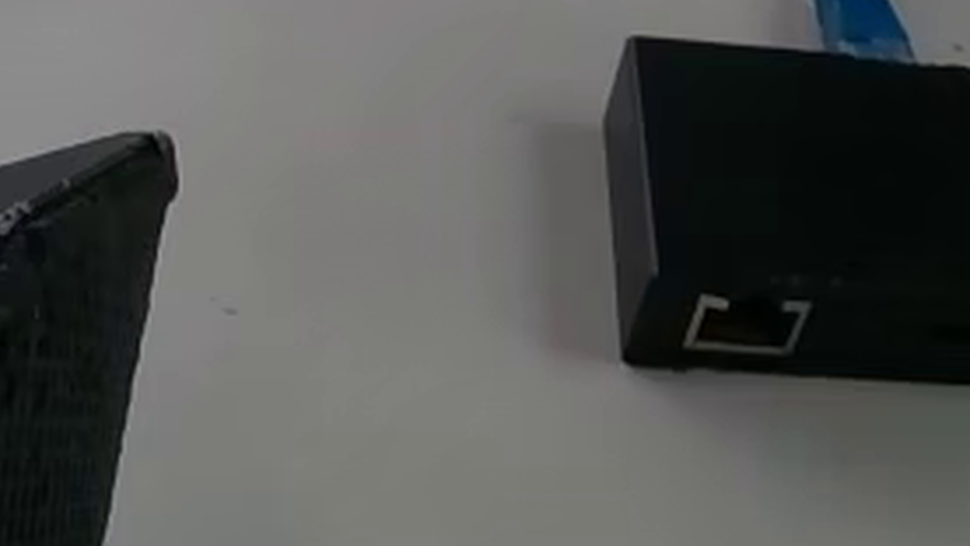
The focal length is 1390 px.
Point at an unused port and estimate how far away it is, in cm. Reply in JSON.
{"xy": [754, 327], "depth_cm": 16.2}
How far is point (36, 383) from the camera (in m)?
0.075
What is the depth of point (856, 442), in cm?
16.0
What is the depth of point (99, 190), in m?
0.085
